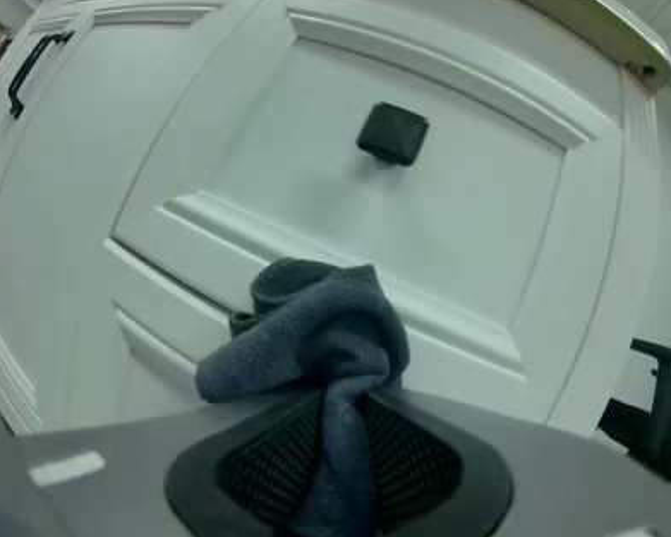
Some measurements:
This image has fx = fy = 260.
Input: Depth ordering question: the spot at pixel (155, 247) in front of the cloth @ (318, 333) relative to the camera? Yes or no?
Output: no
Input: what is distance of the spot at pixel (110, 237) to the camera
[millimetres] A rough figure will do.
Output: 134 millimetres
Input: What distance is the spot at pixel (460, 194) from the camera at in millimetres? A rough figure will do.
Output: 125 millimetres
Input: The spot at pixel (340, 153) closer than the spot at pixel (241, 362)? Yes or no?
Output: no
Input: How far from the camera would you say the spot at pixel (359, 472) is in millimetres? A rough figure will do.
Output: 92 millimetres
